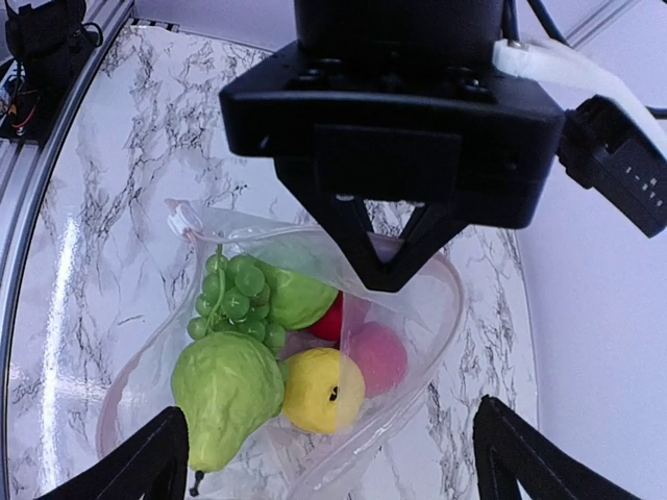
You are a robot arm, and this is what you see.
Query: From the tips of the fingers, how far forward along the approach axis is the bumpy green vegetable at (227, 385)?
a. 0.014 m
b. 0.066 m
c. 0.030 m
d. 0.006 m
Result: b
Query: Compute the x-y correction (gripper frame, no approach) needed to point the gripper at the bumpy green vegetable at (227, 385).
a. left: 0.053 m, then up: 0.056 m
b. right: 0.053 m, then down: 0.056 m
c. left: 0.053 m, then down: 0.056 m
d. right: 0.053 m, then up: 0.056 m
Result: c
